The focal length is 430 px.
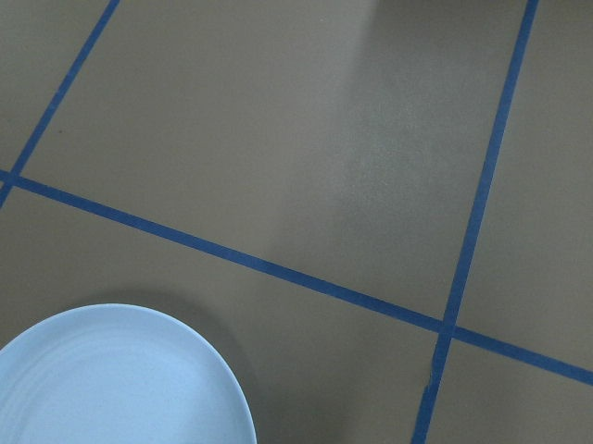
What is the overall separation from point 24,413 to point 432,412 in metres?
0.308

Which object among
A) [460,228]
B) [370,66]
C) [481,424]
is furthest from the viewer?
[370,66]

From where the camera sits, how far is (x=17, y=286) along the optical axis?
35.8cm

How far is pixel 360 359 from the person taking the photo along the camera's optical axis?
1.090ft

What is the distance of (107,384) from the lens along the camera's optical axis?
12.98 inches

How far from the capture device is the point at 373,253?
0.354 m

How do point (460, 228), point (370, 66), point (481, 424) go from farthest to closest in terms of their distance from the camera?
point (370, 66), point (460, 228), point (481, 424)

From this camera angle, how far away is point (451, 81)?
0.393 metres

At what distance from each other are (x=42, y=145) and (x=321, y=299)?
0.291 meters

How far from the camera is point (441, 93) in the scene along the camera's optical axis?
390 millimetres

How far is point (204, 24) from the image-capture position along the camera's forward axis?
421mm

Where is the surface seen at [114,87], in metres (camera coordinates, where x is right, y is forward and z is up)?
(-0.174, 0.406, 0.127)

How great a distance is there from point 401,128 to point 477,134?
0.066 meters

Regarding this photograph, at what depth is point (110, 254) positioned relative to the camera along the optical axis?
36.2cm

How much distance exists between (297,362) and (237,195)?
14.8 cm

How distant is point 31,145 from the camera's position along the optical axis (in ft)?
1.289

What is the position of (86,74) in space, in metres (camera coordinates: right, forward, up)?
(-0.203, 0.411, 0.141)

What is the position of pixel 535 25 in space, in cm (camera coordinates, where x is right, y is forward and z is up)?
(22.6, 40.6, 18.6)

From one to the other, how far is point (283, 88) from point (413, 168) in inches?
5.55

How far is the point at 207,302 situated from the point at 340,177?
0.508 ft

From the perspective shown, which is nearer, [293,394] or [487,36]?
[293,394]

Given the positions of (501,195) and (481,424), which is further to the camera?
(501,195)

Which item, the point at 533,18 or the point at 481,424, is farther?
the point at 533,18
